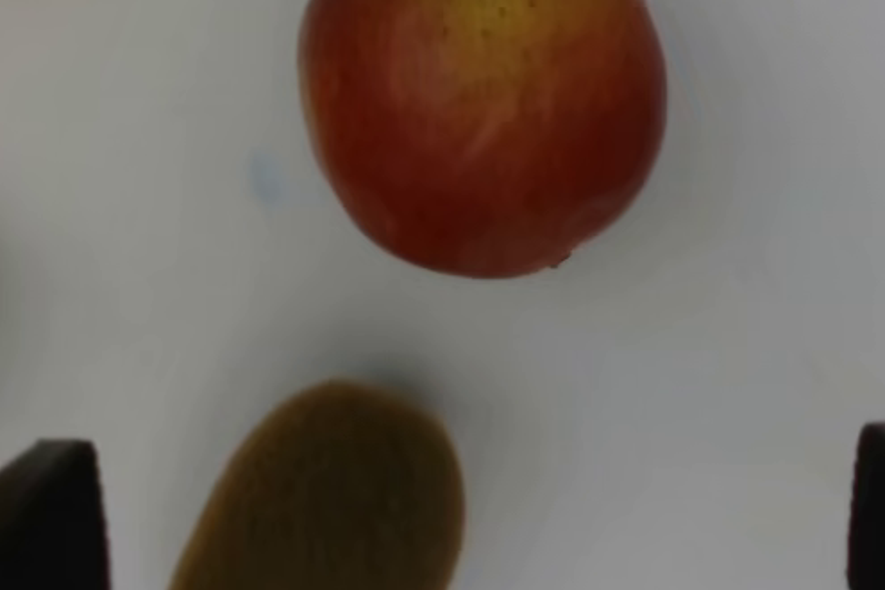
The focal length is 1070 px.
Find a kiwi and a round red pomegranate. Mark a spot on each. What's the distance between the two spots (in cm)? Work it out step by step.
Kiwi: pixel (329, 530), depth ≈ 22.9 cm
Round red pomegranate: pixel (485, 72), depth ≈ 20.3 cm
Offset in the image plane ≈ 9.9 cm
Depth offset = 22.9 − 20.3 = 2.6 cm
Total distance = √(offset in the image plane² + depth offset²) = √(9.9² + 2.6²) = 10.2 cm
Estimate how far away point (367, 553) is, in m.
0.23
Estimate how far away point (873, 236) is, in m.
0.29
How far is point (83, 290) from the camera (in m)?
0.26
